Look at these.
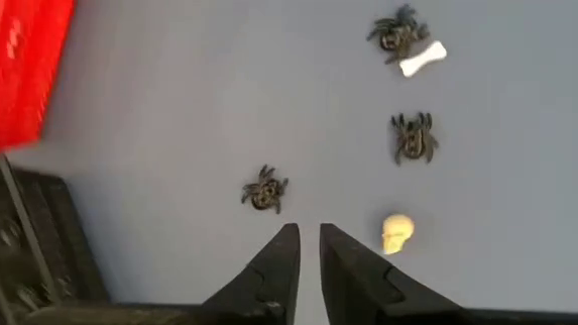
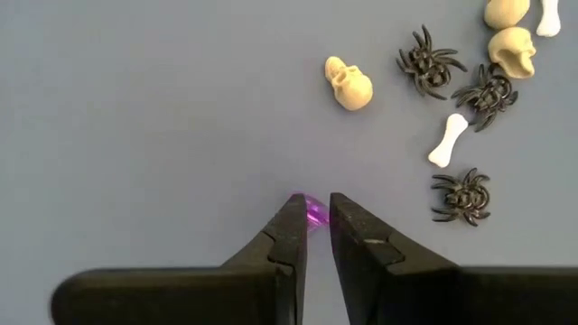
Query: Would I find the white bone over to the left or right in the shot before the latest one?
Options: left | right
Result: right
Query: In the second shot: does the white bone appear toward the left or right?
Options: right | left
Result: right
